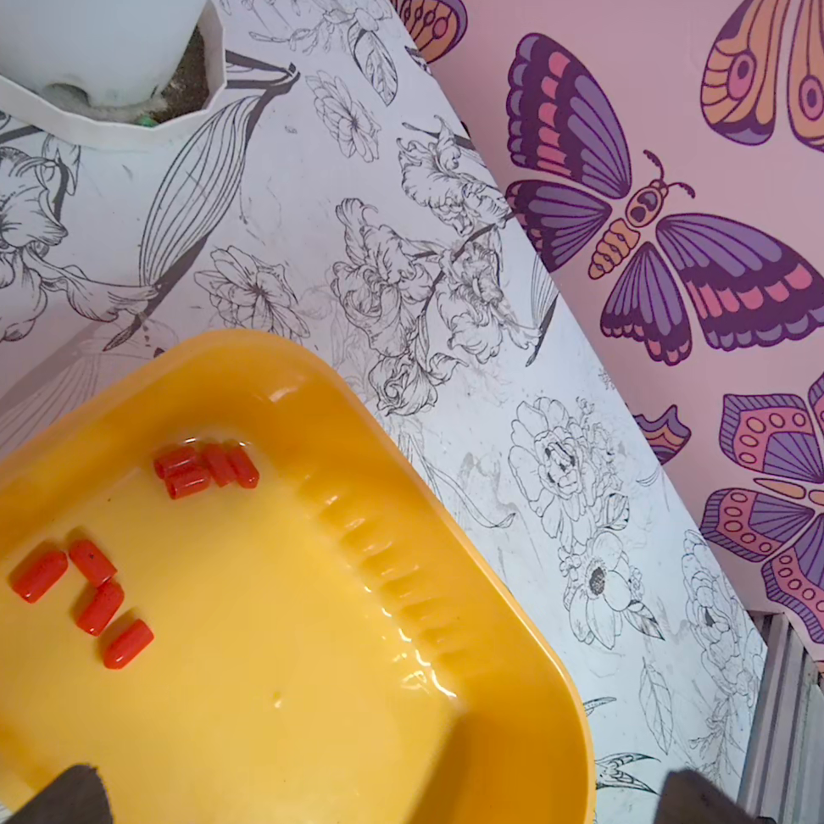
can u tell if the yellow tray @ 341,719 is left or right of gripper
left
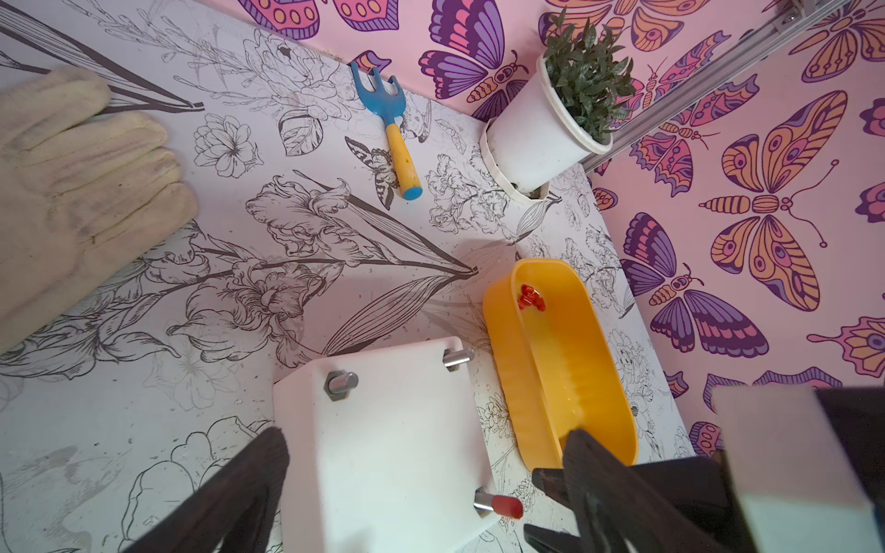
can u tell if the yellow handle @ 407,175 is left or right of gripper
left
